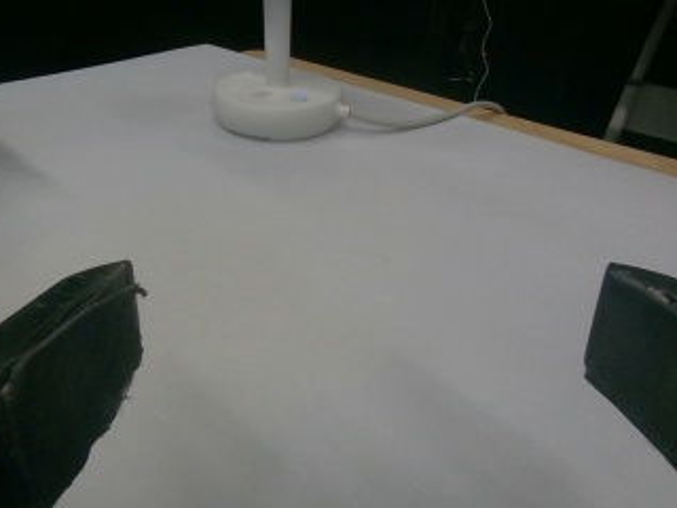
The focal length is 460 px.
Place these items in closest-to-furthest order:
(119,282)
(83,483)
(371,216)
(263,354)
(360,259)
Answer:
(119,282) < (83,483) < (263,354) < (360,259) < (371,216)

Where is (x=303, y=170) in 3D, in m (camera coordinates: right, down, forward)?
(-0.026, -0.063, 0.344)

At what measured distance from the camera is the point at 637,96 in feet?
5.42

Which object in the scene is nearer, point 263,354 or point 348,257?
point 263,354

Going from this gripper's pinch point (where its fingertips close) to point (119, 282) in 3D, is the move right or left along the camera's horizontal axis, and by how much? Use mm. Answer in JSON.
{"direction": "left", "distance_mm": 41}

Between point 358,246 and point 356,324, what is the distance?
0.06m

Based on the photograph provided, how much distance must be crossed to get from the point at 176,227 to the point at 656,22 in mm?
1818

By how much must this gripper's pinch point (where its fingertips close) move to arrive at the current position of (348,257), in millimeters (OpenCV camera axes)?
(2, -5, 147)

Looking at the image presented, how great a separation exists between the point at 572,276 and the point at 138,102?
406mm

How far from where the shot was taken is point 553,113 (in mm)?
1817

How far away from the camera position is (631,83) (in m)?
1.63

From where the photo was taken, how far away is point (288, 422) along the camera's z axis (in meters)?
0.17

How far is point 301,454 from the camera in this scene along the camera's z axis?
0.536ft

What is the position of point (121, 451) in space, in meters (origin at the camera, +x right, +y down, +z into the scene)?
(-0.077, 0.070, 0.158)

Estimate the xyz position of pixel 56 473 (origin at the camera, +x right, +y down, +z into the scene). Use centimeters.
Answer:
(-4.0, 3.1, 6.2)

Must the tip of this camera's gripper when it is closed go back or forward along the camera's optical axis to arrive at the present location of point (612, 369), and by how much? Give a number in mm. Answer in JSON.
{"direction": "back", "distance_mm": 34}

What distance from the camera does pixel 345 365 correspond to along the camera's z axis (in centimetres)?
19.8

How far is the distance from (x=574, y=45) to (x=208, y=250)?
184.0cm

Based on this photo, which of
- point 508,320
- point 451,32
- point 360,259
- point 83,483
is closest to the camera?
point 83,483

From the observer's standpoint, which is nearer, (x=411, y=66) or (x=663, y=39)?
(x=663, y=39)

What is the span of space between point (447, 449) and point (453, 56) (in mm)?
1961

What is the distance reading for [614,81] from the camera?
1662mm

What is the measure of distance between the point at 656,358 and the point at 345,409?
12.6cm

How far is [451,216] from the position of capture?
303 mm

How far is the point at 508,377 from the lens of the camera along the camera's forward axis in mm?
199

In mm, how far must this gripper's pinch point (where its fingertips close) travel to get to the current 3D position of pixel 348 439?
84

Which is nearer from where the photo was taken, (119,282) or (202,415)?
(119,282)
